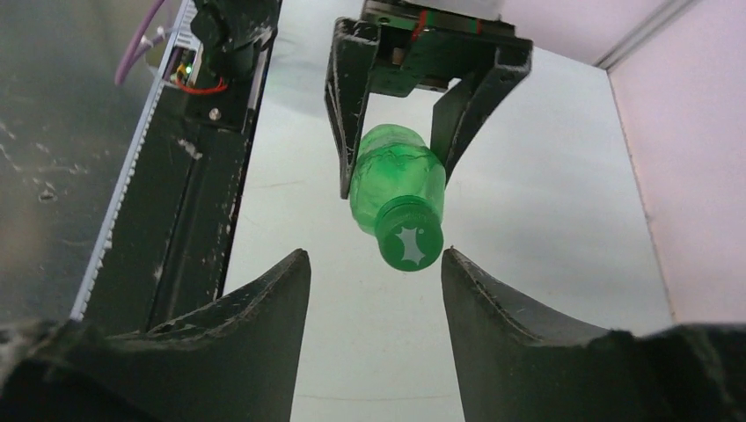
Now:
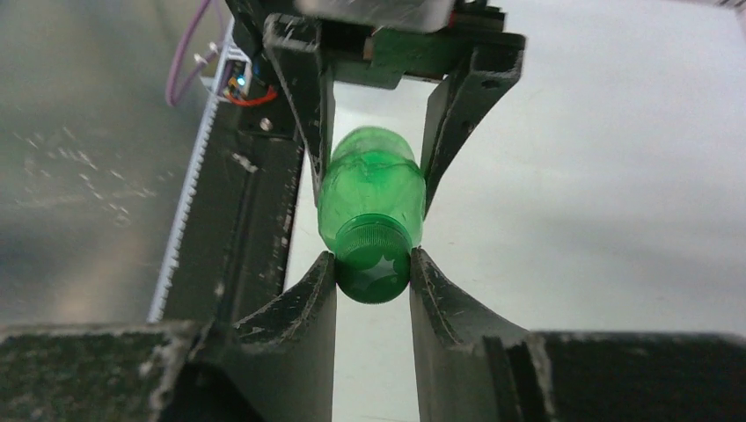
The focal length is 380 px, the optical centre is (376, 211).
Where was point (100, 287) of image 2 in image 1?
[14, 266]
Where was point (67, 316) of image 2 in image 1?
out of view
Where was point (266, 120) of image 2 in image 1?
[215, 110]
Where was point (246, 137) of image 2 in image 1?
[193, 125]
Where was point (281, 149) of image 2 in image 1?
[228, 139]
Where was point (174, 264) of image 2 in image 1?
[107, 244]
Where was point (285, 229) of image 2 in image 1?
[230, 217]
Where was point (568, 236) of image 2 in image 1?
[482, 239]
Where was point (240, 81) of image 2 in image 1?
[188, 69]
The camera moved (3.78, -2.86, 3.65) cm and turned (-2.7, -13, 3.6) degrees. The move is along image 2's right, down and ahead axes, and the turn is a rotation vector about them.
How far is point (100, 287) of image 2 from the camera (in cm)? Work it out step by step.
Same point in image 1: (14, 266)
Lens distortion: small
With the camera's turn undone = (14, 266) rotated by (2.7, 13, -3.6) degrees = (155, 257)
Shift in x = 155 - 100 = 55 px
Pixels from centre = 155 - 376 = -221 px
Depth = (focal length * move right - pixels from centre * move ahead) / shift = (380 * 3.78 - (-221) * 3.65) / 55 = (1436.4 - (-806.65)) / 55 = 2243.05 / 55 = 40.8 cm
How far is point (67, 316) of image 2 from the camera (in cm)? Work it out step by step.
Same point in image 1: out of view, so can't triangulate
Depth: about 39.2 cm
